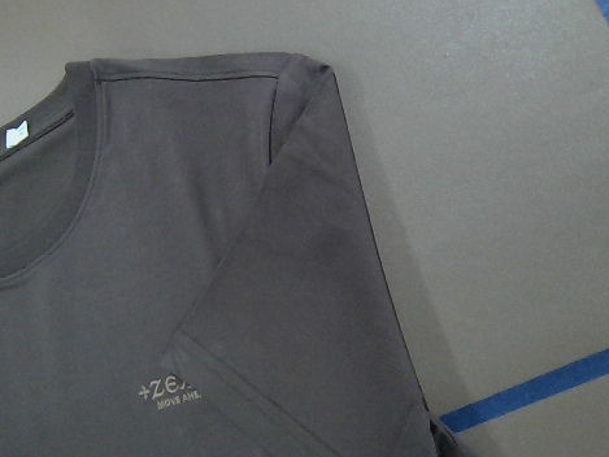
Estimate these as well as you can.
**Question:** How much is the distance from the point at (22, 284) to the point at (555, 264), in inches? Number only.
**Answer:** 12.5

**Question:** depth check: the point at (62, 291) beyond the point at (548, 257)? True or false?
**Answer:** True.

**Question:** Could you figure out which of the point at (560, 432) and the point at (22, 284) is farther away?
**Answer:** point at (22, 284)

**Question:** Which one's further back, the point at (555, 264) or the point at (143, 339)?
**Answer:** point at (143, 339)

**Question:** What's the z-distance of the point at (533, 383) from the camera, in inches? Number only.
**Answer:** 10.7

**Question:** Next, the distance between the point at (548, 257) and the point at (560, 432). Answer in inches. Number only.
**Answer:** 3.1

